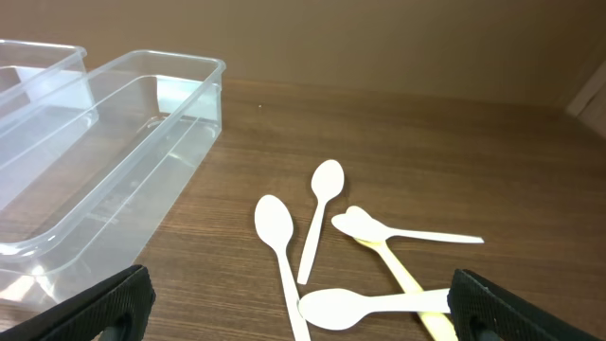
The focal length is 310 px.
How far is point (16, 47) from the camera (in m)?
0.39
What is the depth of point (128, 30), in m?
0.54
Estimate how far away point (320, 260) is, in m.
0.29
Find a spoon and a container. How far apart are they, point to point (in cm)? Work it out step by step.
Spoon: pixel (329, 176), depth ≈ 37.1 cm
Container: pixel (80, 219), depth ≈ 19.3 cm
Offset across the image ≈ 17.5 cm
Depth offset = 37.1 - 19.3 = 17.8 cm
Total distance = √(offset across the image² + depth offset²) = √(17.5² + 17.8²) = 25.0 cm
